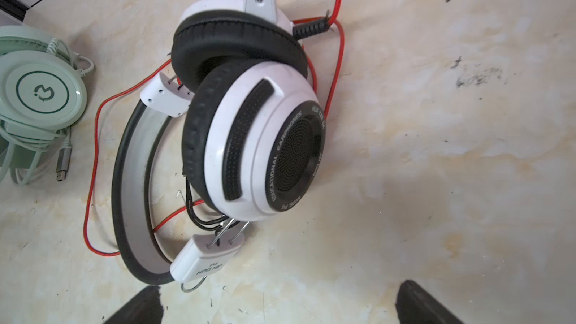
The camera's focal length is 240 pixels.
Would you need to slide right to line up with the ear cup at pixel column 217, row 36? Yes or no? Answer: No
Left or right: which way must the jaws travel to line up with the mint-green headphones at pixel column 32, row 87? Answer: Looks like left.
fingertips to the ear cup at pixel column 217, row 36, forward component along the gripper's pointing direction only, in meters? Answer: 0.100 m forward.
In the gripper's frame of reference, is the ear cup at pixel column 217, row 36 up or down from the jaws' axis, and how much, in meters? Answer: You'd move 0.082 m up.
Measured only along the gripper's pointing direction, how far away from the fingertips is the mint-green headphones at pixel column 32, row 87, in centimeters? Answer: Looks like 26.1 cm.
